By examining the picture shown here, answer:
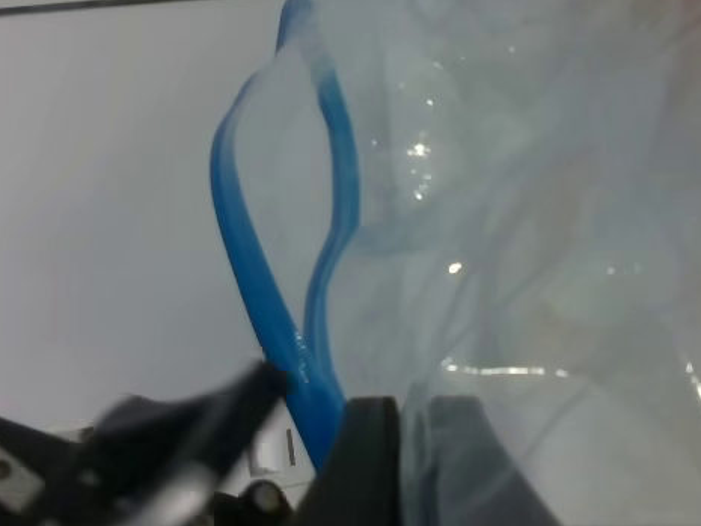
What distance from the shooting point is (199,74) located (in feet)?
2.306

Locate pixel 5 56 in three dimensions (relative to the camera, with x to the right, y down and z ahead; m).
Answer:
(-0.258, -0.155, 0.690)

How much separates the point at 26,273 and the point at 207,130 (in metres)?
0.194

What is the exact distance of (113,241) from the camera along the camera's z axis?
0.755 meters

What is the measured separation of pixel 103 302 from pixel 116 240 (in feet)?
0.193

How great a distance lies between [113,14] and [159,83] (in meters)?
0.059

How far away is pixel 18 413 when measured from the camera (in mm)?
815

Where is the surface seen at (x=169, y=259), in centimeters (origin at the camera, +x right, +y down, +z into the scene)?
(-15.1, -0.3, 76.7)

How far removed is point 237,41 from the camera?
2.277 ft

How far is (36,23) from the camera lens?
0.684m

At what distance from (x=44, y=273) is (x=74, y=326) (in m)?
0.054

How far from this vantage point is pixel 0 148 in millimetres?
716

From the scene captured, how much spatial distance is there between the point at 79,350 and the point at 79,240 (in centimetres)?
10.3

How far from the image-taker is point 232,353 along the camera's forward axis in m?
0.815

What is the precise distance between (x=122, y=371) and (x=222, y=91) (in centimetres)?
26.9

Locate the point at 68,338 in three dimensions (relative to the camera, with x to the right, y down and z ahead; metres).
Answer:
(-0.240, 0.064, 0.789)

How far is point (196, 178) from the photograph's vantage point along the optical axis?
737 mm

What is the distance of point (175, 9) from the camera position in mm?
683
